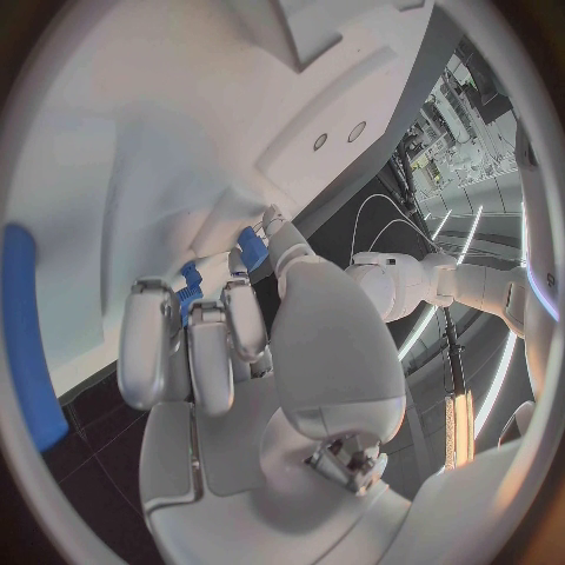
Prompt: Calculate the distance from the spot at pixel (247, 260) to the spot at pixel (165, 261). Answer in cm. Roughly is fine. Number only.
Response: 6

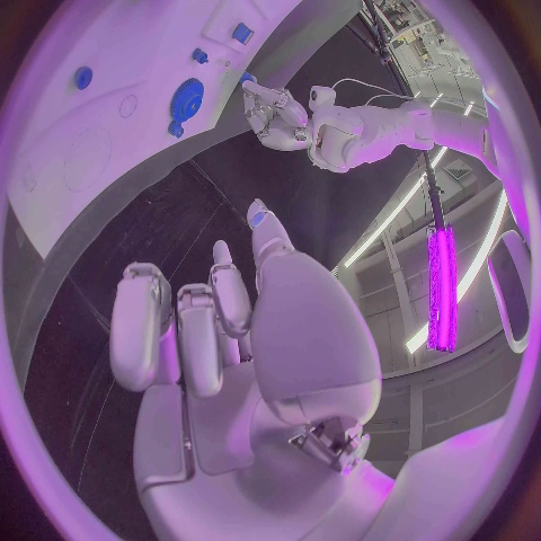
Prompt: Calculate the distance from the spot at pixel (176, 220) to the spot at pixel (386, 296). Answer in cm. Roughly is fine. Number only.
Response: 325

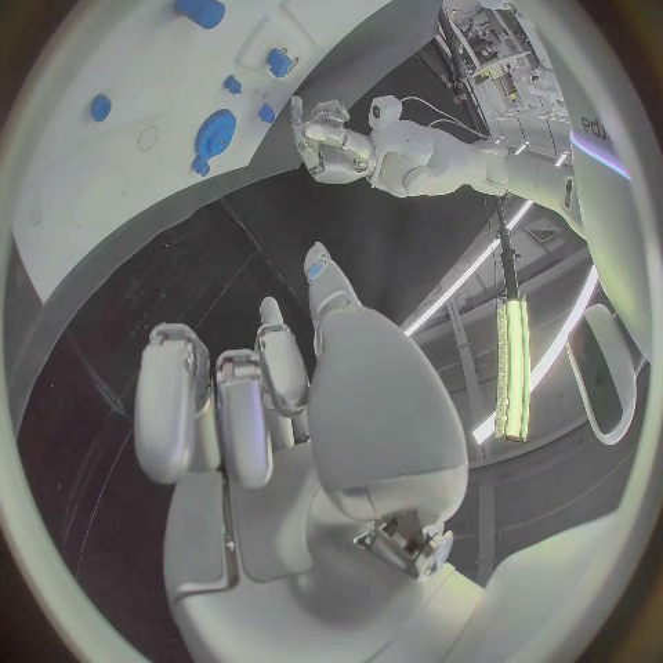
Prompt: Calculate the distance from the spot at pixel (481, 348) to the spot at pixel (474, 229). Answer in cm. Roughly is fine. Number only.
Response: 200

